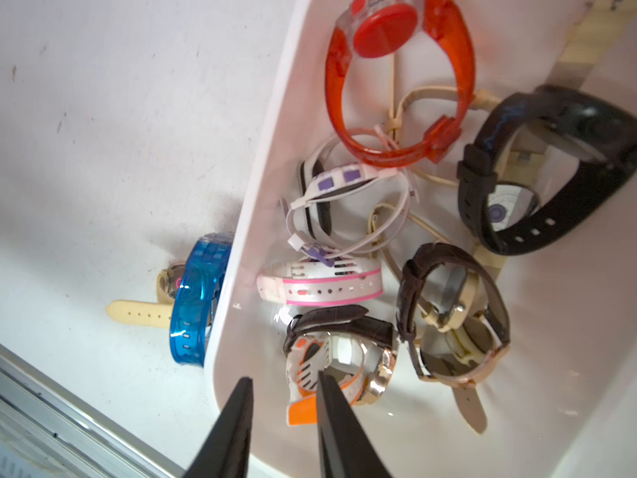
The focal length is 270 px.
Work out how far the point at (2, 220) is from the camera's viewpoint.
206 mm

Report the depth value at the point at (523, 271).
167 mm

Checking: how far is the point at (523, 271) from the point at (245, 281)?
158 mm

Tell me the distance from the viewpoint to the point at (245, 281).
142 mm

Checking: how far is the point at (34, 16) from my camera right now?
177 mm

What's the length of the vector from the point at (34, 16) to the point at (255, 397)?
302 mm

